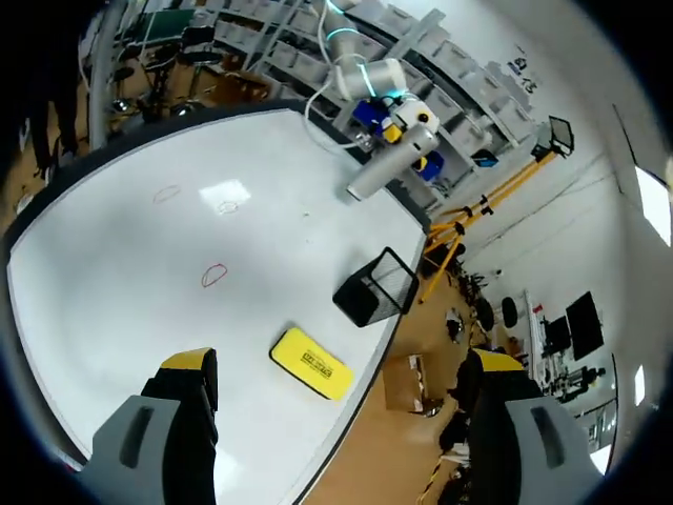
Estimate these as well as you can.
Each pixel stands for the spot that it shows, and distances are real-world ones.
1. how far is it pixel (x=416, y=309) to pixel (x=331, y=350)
1.541 m.
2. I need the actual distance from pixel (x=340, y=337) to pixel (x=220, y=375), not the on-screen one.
0.181 m.
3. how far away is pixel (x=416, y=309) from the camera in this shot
1.682 m.
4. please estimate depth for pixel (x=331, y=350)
0.300 m.
